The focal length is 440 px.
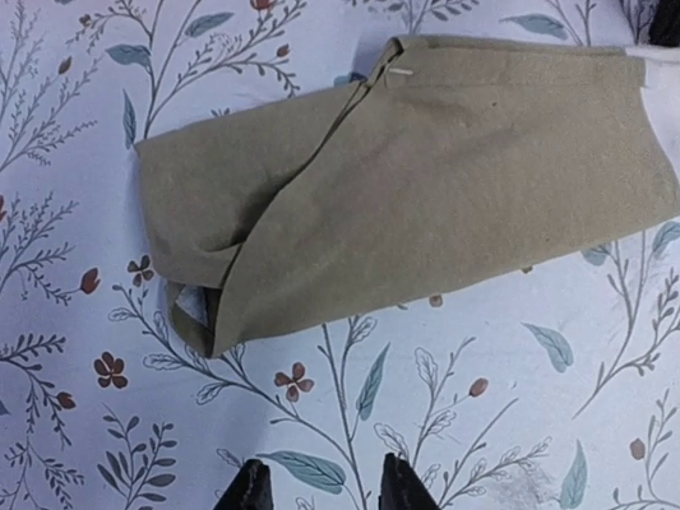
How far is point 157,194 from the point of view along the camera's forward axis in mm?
158

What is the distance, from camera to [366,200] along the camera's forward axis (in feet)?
0.49

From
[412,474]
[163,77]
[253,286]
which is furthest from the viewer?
[163,77]

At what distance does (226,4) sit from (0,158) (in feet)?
0.46

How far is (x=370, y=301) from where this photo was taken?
0.496ft

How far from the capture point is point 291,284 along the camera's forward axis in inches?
5.72

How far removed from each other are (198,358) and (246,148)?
8.3 cm

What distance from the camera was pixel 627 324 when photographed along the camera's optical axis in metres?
0.15

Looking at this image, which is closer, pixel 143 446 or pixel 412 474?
pixel 412 474

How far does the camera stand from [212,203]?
0.506ft

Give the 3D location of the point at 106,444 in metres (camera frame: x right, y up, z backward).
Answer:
(-0.101, -0.083, -0.159)

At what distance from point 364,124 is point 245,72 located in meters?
0.06

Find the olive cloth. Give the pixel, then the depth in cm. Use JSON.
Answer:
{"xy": [431, 175], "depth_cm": 14.9}

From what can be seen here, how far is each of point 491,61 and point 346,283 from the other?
10.0cm

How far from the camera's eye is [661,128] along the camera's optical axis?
14.4cm

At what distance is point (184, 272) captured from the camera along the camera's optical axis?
0.15 metres

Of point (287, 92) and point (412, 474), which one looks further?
point (287, 92)

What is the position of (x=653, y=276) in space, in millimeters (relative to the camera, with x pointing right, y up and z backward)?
(132, -9, -150)
